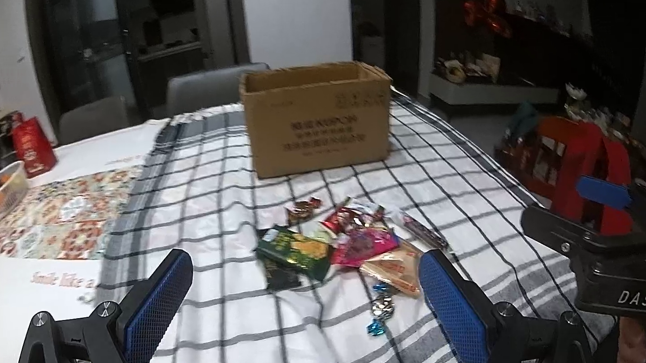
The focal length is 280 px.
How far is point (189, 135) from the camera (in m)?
0.655
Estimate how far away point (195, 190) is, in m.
0.449
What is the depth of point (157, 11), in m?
2.814
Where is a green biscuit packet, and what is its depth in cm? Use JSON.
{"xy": [282, 245], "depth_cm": 30.8}
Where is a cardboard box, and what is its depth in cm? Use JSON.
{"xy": [320, 115], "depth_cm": 40.9}
